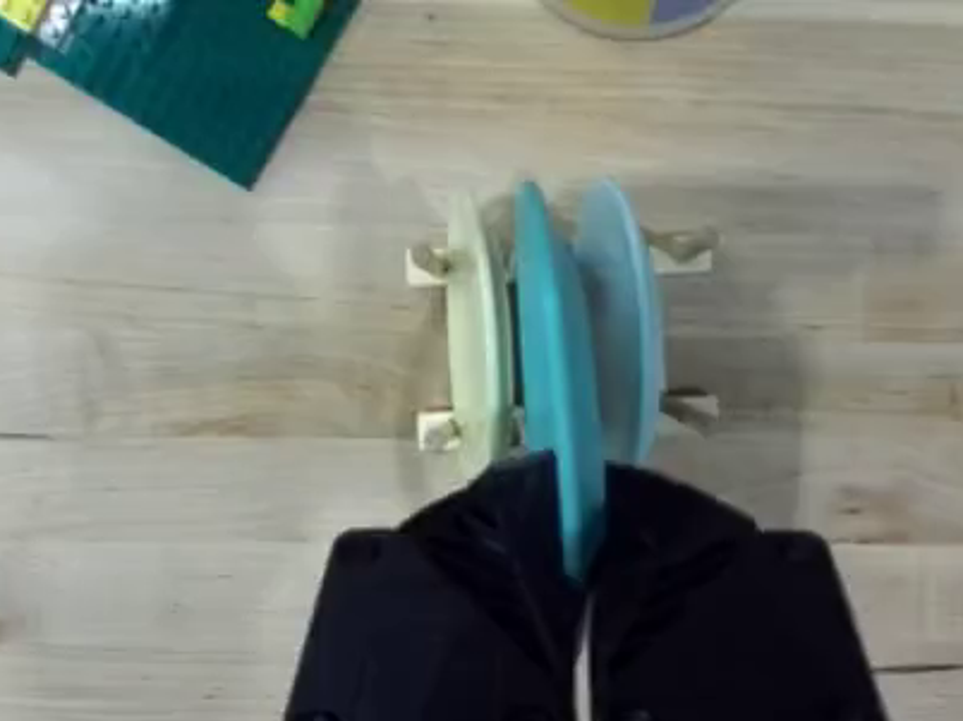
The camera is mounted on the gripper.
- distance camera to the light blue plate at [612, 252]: 274 millimeters.
